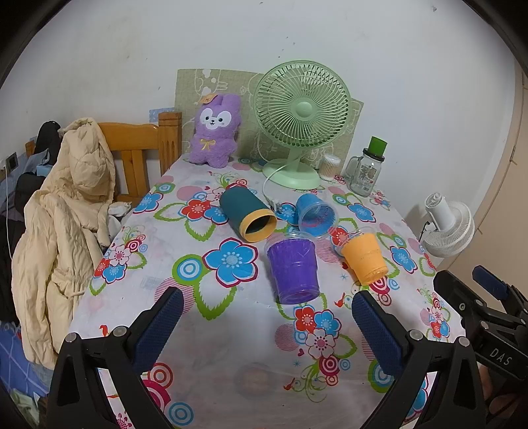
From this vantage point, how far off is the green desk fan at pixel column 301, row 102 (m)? 0.354 meters
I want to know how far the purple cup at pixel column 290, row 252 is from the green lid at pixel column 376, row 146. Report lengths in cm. 46.6 centimeters
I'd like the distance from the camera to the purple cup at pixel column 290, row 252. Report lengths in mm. 257 millimeters
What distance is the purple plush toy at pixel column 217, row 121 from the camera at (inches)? 19.3 inches
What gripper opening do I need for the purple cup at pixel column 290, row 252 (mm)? 60 millimeters
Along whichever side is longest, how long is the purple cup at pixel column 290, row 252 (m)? 0.095 meters
